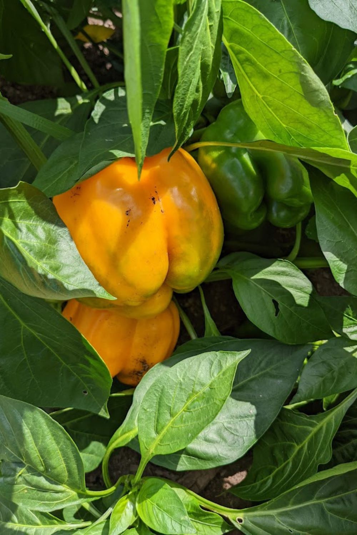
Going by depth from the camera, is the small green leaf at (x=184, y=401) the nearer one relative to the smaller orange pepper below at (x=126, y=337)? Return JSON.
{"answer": true}
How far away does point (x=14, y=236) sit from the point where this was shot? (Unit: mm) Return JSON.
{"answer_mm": 375}
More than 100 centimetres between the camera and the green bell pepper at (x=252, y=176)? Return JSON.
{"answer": false}
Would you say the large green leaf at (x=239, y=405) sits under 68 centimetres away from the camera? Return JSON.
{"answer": true}
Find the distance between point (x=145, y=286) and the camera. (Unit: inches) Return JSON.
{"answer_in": 16.4}
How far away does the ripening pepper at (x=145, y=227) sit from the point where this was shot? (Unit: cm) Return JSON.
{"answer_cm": 40.8}
